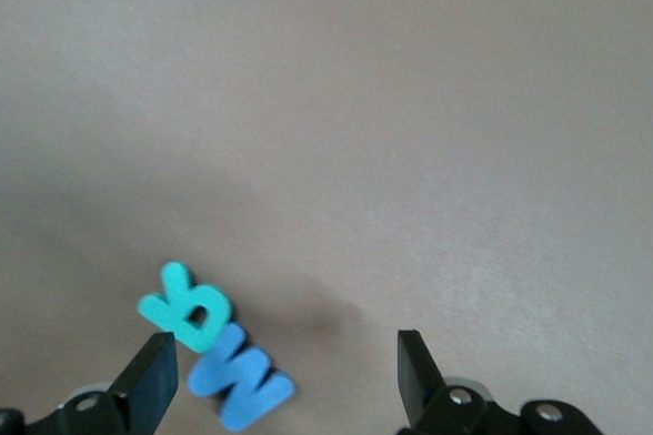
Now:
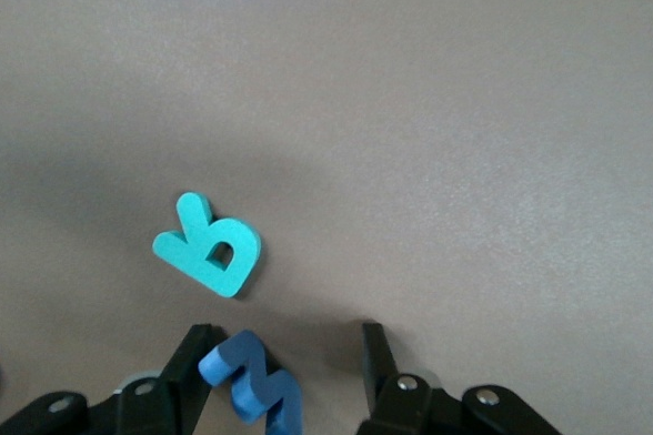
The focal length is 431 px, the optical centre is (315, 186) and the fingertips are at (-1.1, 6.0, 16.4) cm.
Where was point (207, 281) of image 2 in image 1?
[183, 338]
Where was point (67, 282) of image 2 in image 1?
[52, 326]
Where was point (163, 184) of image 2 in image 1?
[151, 250]
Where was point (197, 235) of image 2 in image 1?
[177, 298]
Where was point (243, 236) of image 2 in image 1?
[217, 301]
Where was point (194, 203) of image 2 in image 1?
[178, 270]
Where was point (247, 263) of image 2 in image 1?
[218, 324]
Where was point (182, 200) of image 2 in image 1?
[167, 267]
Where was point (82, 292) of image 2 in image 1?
[66, 337]
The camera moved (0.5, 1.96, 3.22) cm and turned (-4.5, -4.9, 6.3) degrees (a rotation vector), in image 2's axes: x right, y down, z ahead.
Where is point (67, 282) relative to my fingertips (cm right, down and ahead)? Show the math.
In image 1: (52, 326)
Lens distortion: small
Corrected for the turn = (52, 326) rotated by (4.5, 4.9, -6.3) degrees = (119, 308)
Shift in x = 119 - 67 = 52 px
Pixels from centre = 119 - 315 = -196 px
Depth = (focal length * move right - pixels from centre * move ahead) / shift = (431 * 0.5 - (-196) * 3.22) / 52 = (215.5 - (-631.12)) / 52 = 846.62 / 52 = 16.3 cm
Right of the camera = (x - centre x) * depth / focal length = (67 - 315) * 16.3 / 431 = -9.4 cm
Down from the camera = (y - centre y) * depth / focal length = (282 - 186) * 16.3 / 431 = 3.6 cm
From the fingertips = (right, down, depth) - fingertips = (-9.4, 3.6, 16.3) - (-1.1, 6.0, 16.4) = (-8.3, -2.4, -0.1) cm
Between the fingers? no
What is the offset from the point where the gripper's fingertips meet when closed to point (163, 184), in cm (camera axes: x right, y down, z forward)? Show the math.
In image 1: (151, 250)
Lens distortion: small
Corrected for the turn = (151, 250) rotated by (4.5, 4.9, -6.3) degrees = (199, 229)
Shift in y = 229 - 184 = 45 px
Pixels from centre = 229 - 186 = 43 px
Depth = (focal length * move down - pixels from centre * move ahead) / shift = (431 * 1.96 - 43 * 3.22) / 45 = (844.76 - 138.46) / 45 = 706.3 / 45 = 15.7 cm
Right of the camera = (x - centre x) * depth / focal length = (163 - 315) * 15.7 / 431 = -5.5 cm
Down from the camera = (y - centre y) * depth / focal length = (184 - 186) * 15.7 / 431 = -0.1 cm
From the fingertips = (right, down, depth) - fingertips = (-5.5, -0.1, 15.7) - (-1.1, 6.0, 16.4) = (-4.4, -6.1, -0.7) cm
Between the fingers? no
